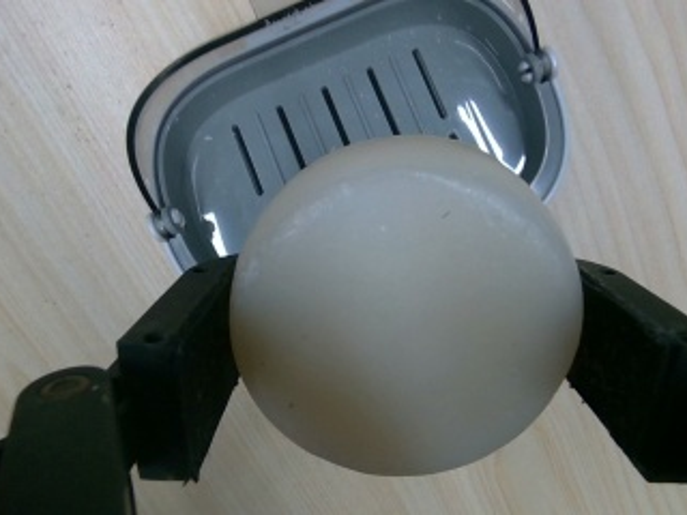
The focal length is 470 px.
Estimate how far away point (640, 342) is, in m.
0.072
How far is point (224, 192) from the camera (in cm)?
17.7
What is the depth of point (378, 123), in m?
0.175
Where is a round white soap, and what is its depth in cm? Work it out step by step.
Location: (406, 295)
Opposite edges: (232, 305), (580, 305)
Apparent span = 580 - 232 = 348 px
Actual span ~ 6.1 cm
Depth = focal length * actual span / apparent span = 470 * 6.1 / 348 = 8.2 cm
